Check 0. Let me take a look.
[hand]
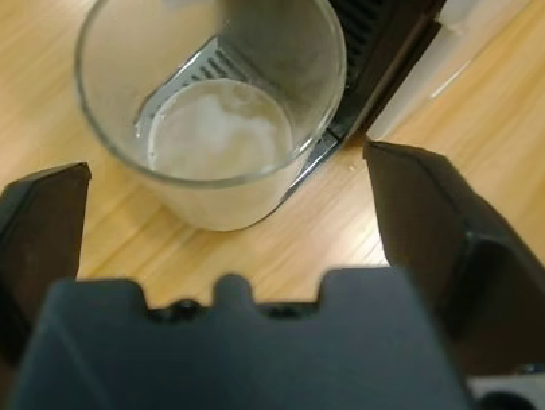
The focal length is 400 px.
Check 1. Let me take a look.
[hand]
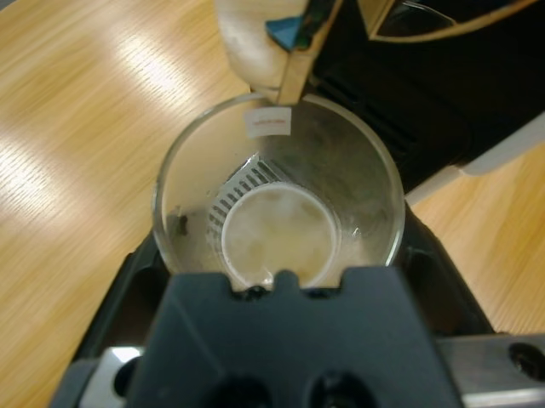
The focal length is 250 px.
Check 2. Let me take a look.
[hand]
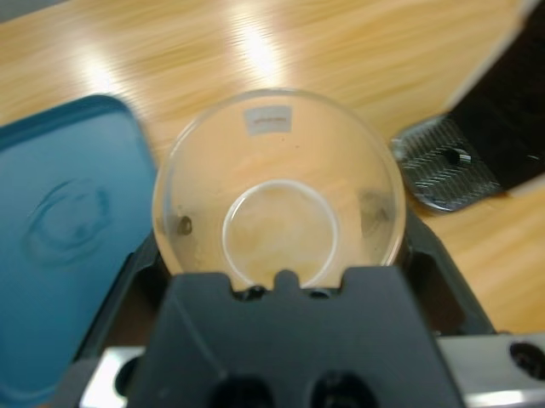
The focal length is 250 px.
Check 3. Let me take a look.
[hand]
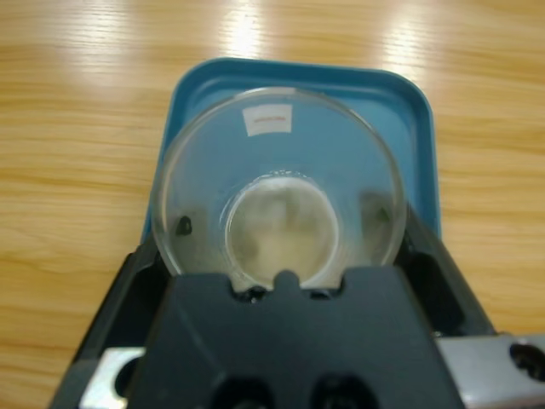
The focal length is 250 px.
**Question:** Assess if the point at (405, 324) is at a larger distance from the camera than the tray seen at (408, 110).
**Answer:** No.

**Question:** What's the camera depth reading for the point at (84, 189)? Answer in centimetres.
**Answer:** 16.4

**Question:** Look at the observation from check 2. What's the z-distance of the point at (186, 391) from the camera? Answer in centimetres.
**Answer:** 4.0

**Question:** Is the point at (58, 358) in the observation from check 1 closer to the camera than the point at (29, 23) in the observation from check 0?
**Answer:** Yes.

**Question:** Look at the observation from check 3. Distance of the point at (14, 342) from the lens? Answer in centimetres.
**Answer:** 14.0

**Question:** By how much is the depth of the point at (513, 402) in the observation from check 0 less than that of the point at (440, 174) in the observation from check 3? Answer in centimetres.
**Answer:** 11.2

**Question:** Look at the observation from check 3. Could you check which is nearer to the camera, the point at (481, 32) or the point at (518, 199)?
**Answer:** point at (518, 199)

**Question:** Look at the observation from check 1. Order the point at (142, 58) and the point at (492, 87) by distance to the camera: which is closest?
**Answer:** point at (492, 87)

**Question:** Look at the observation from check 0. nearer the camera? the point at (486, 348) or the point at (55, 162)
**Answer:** point at (486, 348)

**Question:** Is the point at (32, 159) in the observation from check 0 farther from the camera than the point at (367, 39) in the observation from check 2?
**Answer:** No.

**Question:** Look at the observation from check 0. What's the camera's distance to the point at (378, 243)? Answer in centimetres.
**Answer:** 20.5

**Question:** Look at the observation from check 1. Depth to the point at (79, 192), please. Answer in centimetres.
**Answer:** 18.3

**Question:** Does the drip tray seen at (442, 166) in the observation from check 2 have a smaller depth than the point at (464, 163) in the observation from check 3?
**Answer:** No.

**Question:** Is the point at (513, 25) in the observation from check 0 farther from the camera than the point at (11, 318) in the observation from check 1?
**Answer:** Yes.

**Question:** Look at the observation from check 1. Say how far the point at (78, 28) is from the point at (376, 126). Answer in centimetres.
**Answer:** 30.0

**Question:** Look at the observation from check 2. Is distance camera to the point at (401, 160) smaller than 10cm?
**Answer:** No.

